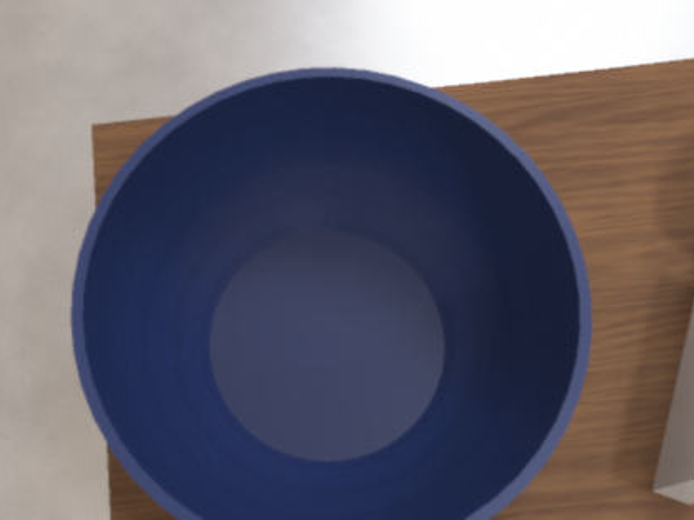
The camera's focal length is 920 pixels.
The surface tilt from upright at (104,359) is 12°.
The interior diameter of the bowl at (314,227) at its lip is 146 millimeters.
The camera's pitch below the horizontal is 71°.
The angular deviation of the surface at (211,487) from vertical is 31°.
